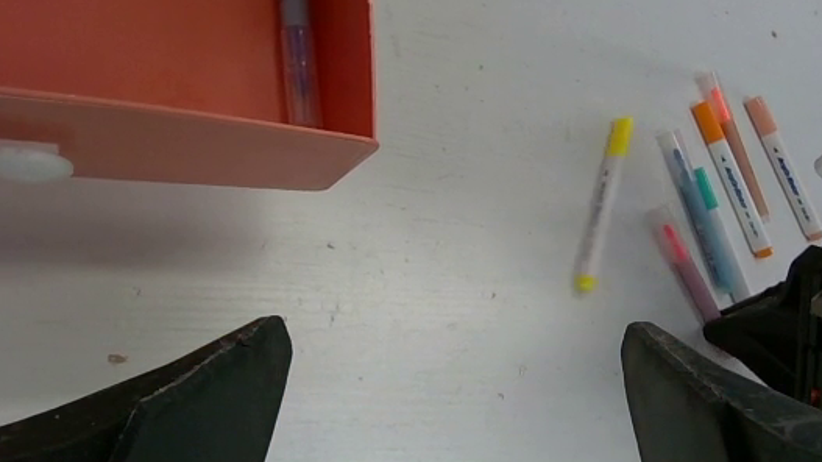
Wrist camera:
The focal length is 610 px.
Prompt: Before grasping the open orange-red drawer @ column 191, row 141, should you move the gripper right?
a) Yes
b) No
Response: b) No

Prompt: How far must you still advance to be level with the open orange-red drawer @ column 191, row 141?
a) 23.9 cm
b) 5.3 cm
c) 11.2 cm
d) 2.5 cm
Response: b) 5.3 cm

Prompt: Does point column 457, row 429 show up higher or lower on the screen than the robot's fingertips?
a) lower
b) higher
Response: a) lower

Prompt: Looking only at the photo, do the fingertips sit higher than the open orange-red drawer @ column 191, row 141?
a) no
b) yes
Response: a) no

